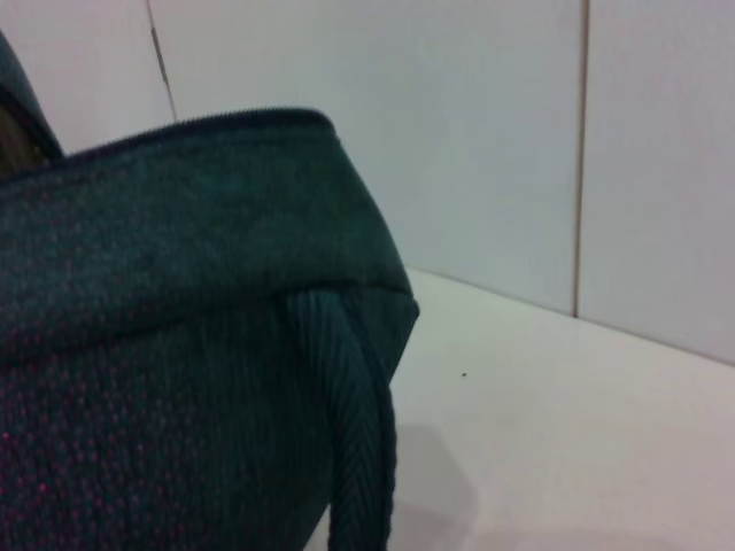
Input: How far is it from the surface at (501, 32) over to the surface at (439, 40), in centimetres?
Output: 3.9 centimetres
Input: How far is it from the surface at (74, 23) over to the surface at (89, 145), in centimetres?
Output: 12.9 centimetres
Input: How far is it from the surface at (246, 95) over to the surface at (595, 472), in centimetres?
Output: 35.5 centimetres
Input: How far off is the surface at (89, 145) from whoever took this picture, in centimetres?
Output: I'd say 71.4 centimetres.
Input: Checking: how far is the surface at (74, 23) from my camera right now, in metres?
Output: That's 0.627 metres.
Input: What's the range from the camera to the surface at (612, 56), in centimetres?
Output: 32.1 centimetres.
